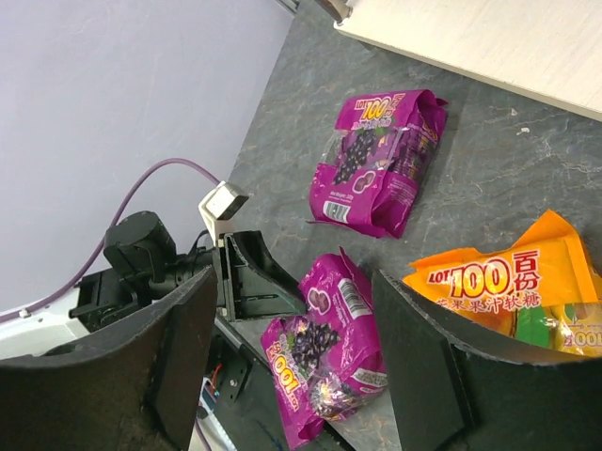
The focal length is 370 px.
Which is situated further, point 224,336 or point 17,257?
point 17,257

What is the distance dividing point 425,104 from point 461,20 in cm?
8.4

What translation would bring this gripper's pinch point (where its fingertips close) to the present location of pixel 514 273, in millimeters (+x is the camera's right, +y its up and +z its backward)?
(152, -13, -107)

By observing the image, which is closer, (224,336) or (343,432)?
(343,432)

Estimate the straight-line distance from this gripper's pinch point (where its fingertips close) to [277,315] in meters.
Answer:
0.276

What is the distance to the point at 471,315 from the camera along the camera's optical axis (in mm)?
259

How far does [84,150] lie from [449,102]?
0.671m

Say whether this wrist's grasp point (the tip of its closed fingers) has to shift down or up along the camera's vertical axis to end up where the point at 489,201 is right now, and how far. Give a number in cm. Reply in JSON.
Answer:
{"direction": "up", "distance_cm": 4.4}

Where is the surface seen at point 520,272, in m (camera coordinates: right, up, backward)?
(0.154, -0.032, -0.253)

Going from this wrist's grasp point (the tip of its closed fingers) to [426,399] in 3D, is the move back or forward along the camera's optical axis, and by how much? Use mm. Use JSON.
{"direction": "back", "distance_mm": 61}

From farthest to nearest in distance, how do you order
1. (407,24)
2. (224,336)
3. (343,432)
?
(224,336)
(407,24)
(343,432)

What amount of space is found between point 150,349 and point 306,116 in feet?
2.017

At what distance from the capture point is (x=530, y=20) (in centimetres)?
30.0

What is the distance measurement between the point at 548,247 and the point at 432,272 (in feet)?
0.276

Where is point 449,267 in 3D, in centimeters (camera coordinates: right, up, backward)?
(11.9, -3.3, -29.2)

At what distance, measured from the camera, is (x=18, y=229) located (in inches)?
27.06

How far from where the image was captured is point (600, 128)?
29.4cm

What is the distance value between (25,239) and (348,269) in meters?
0.652

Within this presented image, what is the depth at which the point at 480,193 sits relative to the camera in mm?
355

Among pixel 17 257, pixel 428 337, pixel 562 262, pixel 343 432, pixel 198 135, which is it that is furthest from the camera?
pixel 198 135

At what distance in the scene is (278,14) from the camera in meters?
0.892

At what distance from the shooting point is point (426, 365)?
0.286ft

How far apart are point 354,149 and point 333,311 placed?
0.199 metres

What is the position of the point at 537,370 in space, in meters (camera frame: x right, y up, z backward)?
(0.031, -0.019, -0.047)

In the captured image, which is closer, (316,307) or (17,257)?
(316,307)

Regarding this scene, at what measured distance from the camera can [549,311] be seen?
23.2 cm

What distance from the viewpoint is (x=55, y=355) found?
7.0cm
